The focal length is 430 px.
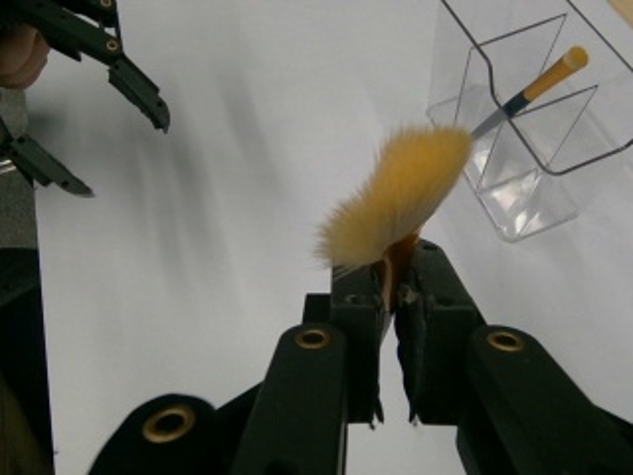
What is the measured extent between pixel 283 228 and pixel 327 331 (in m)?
0.241

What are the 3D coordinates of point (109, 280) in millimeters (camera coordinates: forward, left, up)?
(315, 147, -30)

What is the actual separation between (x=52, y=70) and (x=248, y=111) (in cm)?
19.8

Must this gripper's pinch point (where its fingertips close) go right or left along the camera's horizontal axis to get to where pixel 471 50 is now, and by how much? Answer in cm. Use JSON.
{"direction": "right", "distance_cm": 7.0}

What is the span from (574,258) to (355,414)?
0.254 meters

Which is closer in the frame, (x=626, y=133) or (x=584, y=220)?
(x=626, y=133)

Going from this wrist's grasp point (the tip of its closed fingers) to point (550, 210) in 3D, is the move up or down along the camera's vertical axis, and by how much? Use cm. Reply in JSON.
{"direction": "up", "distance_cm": 2.3}

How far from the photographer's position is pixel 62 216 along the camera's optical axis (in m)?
0.342

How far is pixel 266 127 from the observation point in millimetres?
351

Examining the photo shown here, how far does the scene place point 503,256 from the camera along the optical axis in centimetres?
28.0

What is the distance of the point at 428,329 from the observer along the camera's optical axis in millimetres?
75

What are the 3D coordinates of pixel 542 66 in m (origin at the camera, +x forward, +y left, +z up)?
(0.265, -0.144, 0.109)

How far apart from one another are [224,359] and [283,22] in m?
0.300

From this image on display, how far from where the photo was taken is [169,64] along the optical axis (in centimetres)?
39.1

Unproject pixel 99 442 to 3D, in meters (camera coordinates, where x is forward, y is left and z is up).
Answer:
(0.271, 0.133, -0.127)

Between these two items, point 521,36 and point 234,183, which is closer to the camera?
point 521,36

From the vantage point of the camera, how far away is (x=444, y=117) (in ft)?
1.001

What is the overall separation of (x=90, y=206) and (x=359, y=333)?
1.065 ft

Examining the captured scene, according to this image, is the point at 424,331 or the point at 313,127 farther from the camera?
the point at 313,127

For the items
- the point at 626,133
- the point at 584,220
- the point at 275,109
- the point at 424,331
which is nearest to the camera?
the point at 424,331

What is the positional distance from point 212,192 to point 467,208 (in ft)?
0.621

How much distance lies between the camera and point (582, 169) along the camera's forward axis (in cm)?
20.7

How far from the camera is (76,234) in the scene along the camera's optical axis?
0.334 metres

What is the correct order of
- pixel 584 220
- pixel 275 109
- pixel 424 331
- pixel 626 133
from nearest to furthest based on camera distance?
1. pixel 424 331
2. pixel 626 133
3. pixel 584 220
4. pixel 275 109

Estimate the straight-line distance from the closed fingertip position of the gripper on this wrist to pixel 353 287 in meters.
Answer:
0.029

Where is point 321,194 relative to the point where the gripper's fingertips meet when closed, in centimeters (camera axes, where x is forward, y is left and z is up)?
(20.7, 1.1, 3.8)

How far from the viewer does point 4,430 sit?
1.201ft
